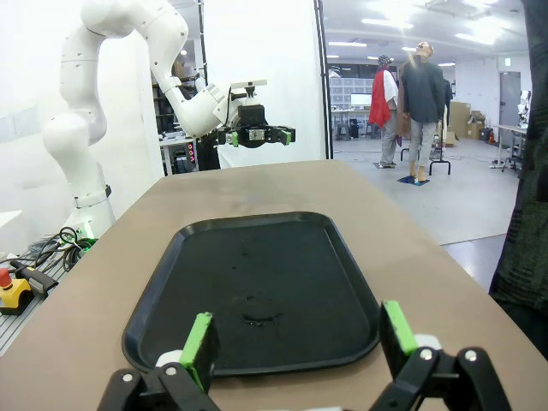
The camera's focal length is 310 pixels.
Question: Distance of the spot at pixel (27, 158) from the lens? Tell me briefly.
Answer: Looks like 1.78 m.

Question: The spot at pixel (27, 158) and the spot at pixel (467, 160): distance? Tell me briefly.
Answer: Around 5.68 m, point to point.

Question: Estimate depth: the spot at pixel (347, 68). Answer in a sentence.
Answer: It's 5.19 m away.

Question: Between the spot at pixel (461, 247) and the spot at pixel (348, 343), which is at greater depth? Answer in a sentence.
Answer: The spot at pixel (461, 247) is farther.

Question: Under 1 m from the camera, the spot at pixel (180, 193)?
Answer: yes

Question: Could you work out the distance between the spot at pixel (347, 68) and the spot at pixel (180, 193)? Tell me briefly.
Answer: 5.44 m

